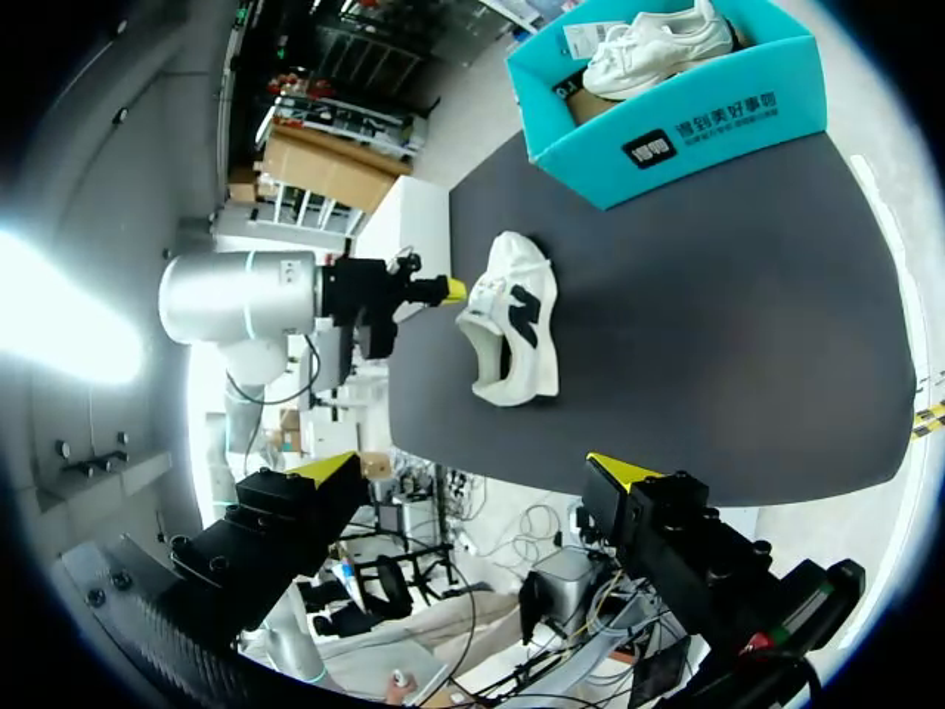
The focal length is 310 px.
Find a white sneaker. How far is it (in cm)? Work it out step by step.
Pixel: (513, 296)
Edge pixels: (456, 320), (549, 318)
Span in the image = √((549 - 456)² + (320 - 318)²) = 93 px
Physical span ≈ 14.1 cm
Depth = focal length × physical span / span in the image = 310 × 14.1 / 93 = 47.0 cm
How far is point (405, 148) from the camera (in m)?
2.991
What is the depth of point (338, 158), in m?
2.727
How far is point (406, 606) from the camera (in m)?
1.730
